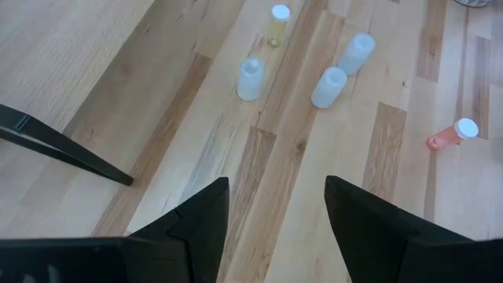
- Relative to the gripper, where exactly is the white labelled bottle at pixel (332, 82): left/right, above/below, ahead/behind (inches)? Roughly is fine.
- 4 inches to the right, then 1 inch up, then 10 inches forward
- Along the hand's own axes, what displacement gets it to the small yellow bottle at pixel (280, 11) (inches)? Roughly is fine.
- 1 inch to the right, then 4 inches up, then 12 inches forward
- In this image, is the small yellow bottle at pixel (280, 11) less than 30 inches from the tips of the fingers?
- yes
